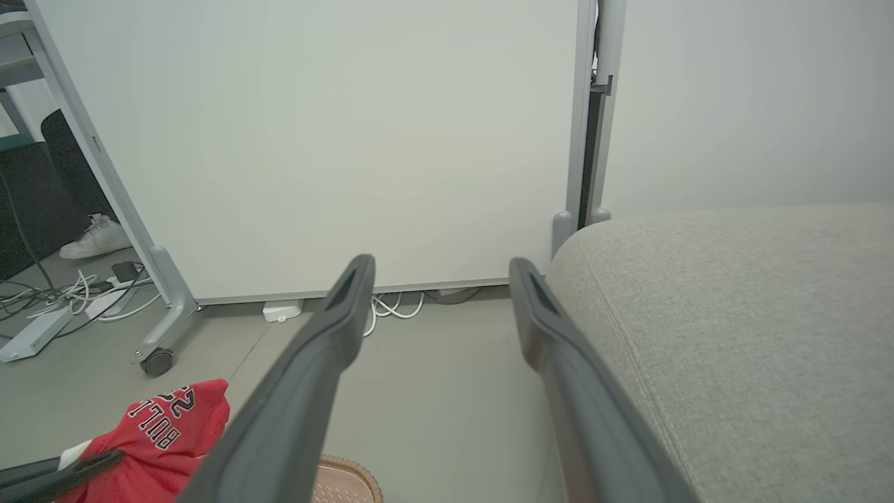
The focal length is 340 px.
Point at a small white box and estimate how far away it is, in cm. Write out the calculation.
Position in the image: (281, 309)
Edge pixels: (263, 312), (301, 310)
Size in pixels = √((301 - 263)² + (312 - 310)²) = 38 px
True size ≈ 9.7 cm
Distance = focal length · true size / size in pixels = 340 · 9.7 / 38 = 86.8 cm
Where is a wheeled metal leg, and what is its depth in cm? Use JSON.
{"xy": [154, 357], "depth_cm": 74.3}
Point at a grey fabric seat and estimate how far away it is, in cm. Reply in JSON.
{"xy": [728, 304], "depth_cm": 26.9}
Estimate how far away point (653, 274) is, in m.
0.327
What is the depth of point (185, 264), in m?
0.822
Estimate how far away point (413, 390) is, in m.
0.656
